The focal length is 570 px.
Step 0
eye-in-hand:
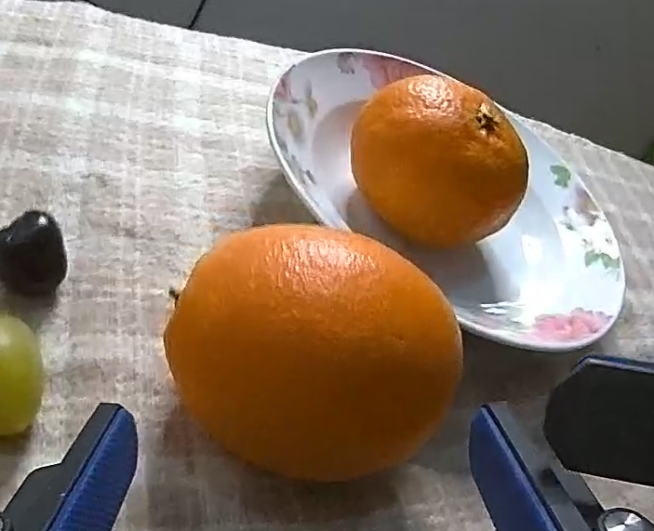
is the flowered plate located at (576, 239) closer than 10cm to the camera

No

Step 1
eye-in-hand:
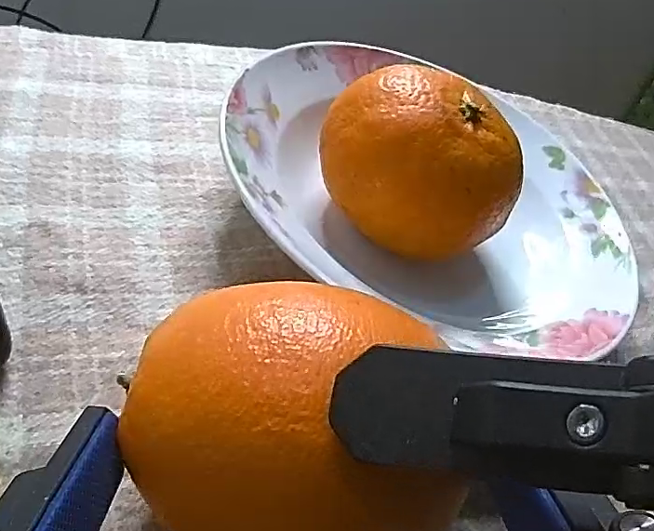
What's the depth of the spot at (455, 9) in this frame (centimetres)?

63.4cm

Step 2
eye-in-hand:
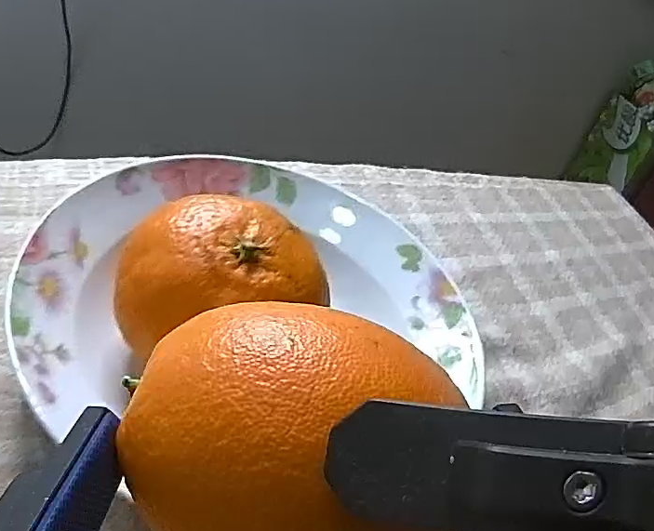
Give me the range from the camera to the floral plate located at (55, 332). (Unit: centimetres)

17.6cm

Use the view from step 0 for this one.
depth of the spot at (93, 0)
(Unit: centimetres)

49.5cm

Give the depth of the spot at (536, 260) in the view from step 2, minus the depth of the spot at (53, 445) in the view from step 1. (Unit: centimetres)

22.1cm

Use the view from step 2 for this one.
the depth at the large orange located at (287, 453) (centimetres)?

9.0cm

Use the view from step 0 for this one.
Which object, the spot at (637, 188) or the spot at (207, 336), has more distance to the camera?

The spot at (637, 188)

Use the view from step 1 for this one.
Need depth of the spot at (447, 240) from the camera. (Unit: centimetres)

18.7cm

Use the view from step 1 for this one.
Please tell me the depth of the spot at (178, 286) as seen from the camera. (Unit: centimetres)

17.7cm

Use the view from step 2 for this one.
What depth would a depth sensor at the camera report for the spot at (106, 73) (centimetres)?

52.2cm

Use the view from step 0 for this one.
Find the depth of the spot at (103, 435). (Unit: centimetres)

10.0cm

